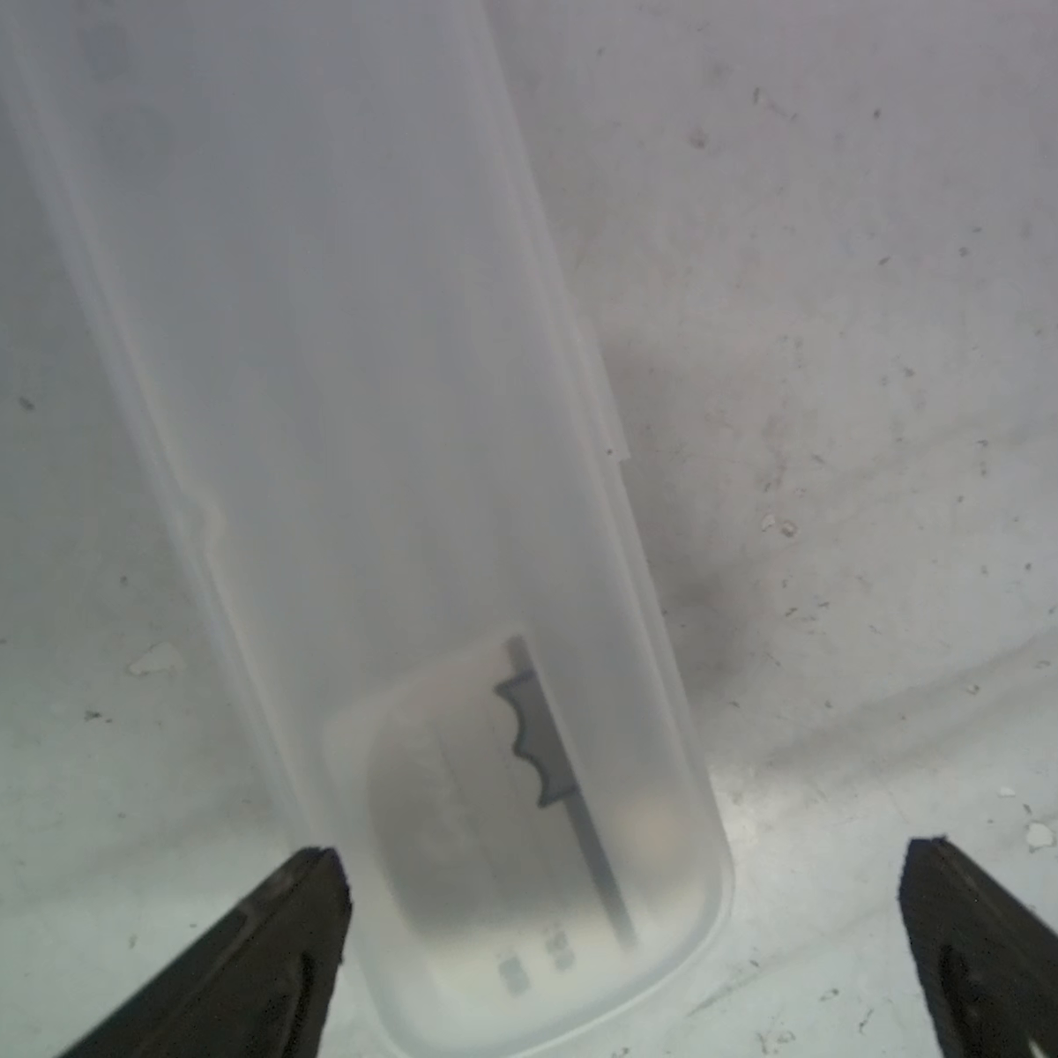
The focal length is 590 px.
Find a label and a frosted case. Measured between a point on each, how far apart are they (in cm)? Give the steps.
Label: at (464, 825), depth ≈ 11.7 cm
Frosted case: at (373, 459), depth ≈ 10.9 cm
Gap in the image plane ≈ 6.8 cm
Depth gap = 11.7 - 10.9 = 0.8 cm
Total distance = √(gap in the image plane² + depth gap²) = √(6.8² + 0.8²) = 6.8 cm
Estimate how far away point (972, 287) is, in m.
0.13
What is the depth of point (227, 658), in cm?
10.7
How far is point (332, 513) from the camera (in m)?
0.11
